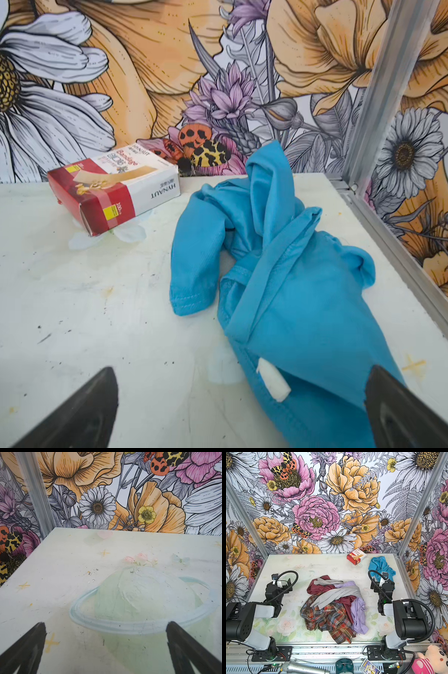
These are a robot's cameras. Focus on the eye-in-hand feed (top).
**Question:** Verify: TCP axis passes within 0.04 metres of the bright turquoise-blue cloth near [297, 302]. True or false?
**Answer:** False.

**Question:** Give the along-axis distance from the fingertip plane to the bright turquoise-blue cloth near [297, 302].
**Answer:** 8.1 centimetres.

